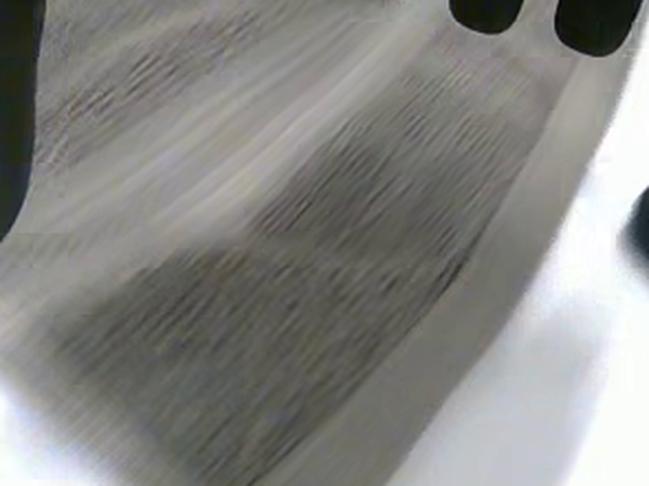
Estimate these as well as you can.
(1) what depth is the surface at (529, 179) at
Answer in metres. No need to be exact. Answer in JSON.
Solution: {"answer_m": 0.25}
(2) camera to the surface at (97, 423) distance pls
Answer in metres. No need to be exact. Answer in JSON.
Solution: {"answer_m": 0.16}
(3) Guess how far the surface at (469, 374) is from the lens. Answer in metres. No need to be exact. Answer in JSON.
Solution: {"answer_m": 0.20}
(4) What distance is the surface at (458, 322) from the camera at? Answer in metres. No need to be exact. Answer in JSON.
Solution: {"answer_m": 0.20}
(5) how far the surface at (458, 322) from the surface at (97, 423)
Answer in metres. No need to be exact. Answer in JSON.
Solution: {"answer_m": 0.08}
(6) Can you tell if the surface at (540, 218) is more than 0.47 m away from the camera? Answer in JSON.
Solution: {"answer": false}
